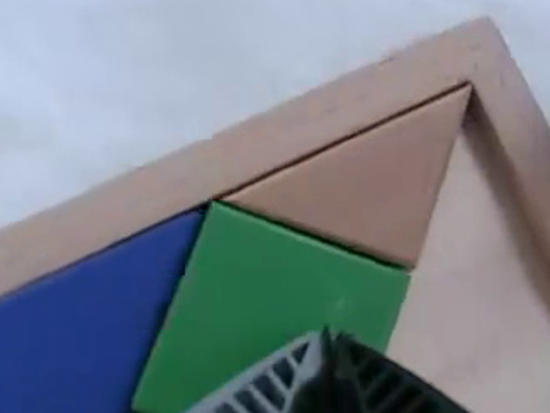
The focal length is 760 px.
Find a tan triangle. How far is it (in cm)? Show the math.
Position in the image: (365, 194)
Edges: (346, 142), (402, 264)
Size in pixels = sqrt((402 - 346)**2 + (264 - 142)**2) = 134 px
Actual size ~ 2.4 cm
Depth = focal length * actual size / size in pixels = 760 * 2.4 / 134 = 13.6 cm
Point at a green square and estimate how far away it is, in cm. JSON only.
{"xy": [260, 284], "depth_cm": 13.0}
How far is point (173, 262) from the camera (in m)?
0.130
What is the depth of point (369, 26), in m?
0.150
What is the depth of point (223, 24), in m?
0.148
